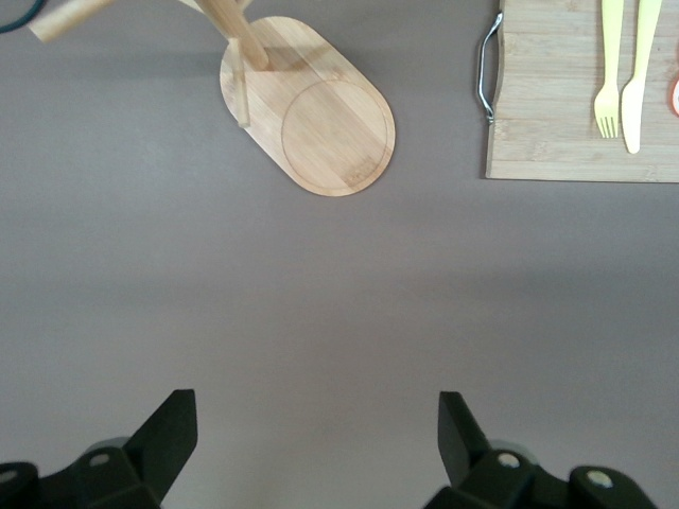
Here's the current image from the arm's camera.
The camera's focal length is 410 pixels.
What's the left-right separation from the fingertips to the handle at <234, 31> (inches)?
left by 3.1 in
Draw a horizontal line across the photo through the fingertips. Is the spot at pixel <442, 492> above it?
no
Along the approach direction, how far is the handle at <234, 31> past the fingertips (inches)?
about 7.4 in
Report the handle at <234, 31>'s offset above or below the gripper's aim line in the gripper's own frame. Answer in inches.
up by 9.1 in
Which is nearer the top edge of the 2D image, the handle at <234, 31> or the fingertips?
the handle at <234, 31>
